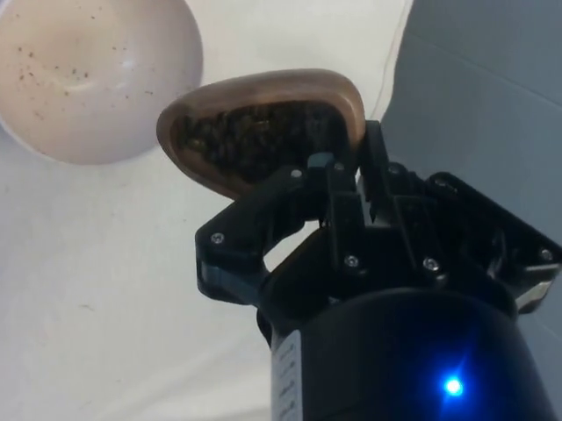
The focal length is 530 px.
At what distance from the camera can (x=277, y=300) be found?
137 millimetres

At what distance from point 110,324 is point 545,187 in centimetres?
84.5

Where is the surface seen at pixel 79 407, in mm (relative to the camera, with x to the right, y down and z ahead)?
(-199, 184, 527)

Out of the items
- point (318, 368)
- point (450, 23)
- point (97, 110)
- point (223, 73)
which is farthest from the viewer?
point (450, 23)

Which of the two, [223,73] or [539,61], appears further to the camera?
[539,61]

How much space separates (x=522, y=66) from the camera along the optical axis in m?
0.99

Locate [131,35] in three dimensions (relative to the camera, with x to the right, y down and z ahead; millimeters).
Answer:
(-95, -115, 337)

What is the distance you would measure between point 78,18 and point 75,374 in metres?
0.33

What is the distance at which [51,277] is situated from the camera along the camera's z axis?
0.42 m

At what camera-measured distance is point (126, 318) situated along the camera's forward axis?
1.612ft

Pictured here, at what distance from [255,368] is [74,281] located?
313 mm

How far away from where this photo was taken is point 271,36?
0.40 m

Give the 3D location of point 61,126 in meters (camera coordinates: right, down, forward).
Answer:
(-0.133, -0.056, 0.325)

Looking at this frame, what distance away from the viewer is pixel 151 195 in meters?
0.42

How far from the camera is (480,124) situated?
1089 millimetres

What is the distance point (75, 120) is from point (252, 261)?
23.0 cm

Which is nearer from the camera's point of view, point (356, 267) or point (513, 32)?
point (356, 267)

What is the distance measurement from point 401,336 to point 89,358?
0.45 meters

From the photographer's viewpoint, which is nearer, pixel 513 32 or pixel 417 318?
pixel 417 318

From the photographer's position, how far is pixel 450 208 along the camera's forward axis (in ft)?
0.58

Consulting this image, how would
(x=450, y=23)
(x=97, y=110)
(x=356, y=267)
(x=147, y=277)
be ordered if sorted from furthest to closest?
(x=450, y=23)
(x=147, y=277)
(x=97, y=110)
(x=356, y=267)

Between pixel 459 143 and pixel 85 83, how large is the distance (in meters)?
0.95

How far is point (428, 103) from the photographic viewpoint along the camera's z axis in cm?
118.4
